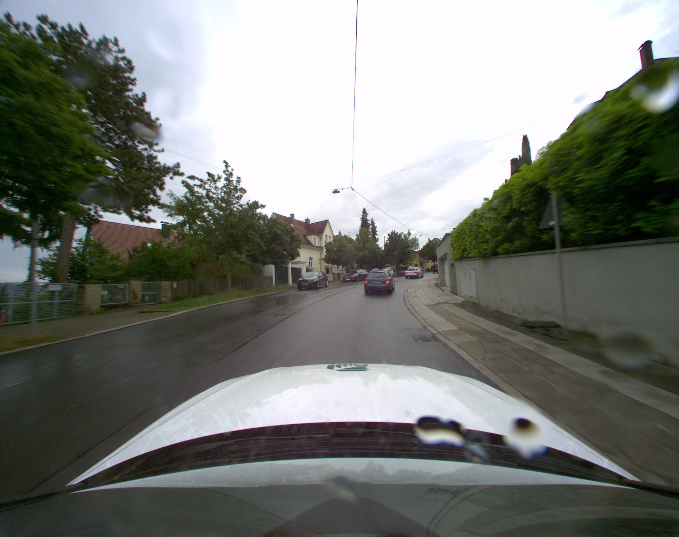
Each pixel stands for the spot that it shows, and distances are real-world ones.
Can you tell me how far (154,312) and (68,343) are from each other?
4.90 meters

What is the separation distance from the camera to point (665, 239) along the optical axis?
338cm

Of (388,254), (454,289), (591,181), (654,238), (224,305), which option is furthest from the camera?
(388,254)

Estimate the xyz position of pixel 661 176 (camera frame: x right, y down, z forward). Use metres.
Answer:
(3.93, -1.10, 3.15)

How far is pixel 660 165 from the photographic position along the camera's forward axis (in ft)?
10.4

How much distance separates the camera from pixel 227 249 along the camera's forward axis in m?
15.4

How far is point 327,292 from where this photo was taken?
1681 cm

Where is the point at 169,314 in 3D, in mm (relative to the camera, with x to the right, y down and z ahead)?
(-6862, 1830, 9975)

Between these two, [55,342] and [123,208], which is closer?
[55,342]

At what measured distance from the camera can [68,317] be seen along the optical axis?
10468mm

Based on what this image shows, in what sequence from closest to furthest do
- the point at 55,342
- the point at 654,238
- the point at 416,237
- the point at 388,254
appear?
the point at 654,238 < the point at 55,342 < the point at 388,254 < the point at 416,237

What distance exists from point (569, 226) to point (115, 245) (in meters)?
36.7

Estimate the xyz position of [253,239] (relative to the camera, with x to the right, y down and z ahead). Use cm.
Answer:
(-595, -181, 1660)

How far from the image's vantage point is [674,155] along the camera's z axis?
3.07 metres

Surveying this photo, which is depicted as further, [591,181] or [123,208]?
[123,208]

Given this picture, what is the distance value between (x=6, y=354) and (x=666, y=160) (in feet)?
37.9

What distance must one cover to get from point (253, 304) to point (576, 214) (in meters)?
11.7

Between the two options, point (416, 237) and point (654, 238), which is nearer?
point (654, 238)

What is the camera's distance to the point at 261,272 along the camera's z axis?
1058 inches

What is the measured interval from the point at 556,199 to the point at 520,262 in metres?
2.10

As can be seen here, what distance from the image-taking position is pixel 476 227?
870 centimetres

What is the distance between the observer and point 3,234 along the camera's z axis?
1378cm

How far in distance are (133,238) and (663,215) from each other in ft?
127
